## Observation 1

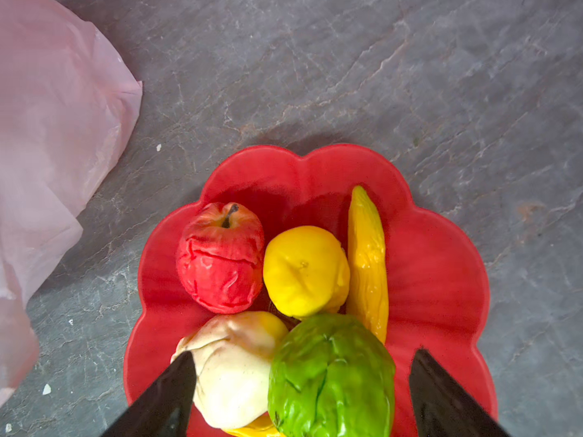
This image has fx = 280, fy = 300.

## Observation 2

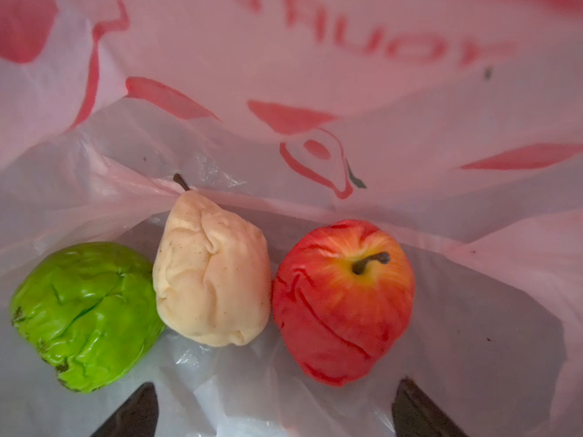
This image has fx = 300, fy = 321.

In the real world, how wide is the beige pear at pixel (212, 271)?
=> around 6.2 cm
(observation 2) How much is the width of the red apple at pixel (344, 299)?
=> around 7.4 cm
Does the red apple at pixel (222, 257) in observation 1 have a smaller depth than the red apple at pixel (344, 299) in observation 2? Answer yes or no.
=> no
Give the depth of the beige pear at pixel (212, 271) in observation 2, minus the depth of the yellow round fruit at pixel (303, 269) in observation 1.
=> -3.2 cm
